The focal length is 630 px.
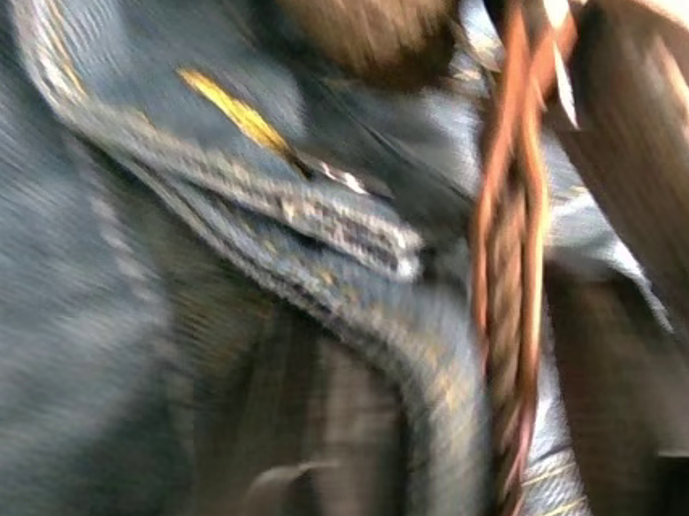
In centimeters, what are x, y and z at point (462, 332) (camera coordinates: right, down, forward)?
(1.2, 0.8, 6.4)

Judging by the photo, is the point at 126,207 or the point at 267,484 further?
the point at 126,207

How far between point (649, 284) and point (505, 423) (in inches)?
0.89

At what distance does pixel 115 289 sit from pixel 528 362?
0.056 metres

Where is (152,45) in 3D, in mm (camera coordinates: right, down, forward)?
(-28, -31, 96)

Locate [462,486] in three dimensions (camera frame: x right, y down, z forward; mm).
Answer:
(12, 22, 60)

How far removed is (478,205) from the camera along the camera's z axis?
0.064m

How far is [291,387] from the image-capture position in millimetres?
60

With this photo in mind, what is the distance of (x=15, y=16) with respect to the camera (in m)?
0.092

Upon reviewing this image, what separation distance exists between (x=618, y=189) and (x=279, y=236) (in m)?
0.040

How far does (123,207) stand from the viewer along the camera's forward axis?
3.58 inches

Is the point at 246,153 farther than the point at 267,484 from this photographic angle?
Yes

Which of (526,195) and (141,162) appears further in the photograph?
(141,162)

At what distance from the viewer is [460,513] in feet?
0.197

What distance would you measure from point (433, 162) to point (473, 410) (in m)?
0.040

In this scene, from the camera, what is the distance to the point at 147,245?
9.0cm

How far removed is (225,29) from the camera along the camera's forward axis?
0.099 metres

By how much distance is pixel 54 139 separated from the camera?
0.091m

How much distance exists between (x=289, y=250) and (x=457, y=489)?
0.107 ft

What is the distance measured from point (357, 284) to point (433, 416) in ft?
0.055

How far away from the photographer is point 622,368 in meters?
0.059
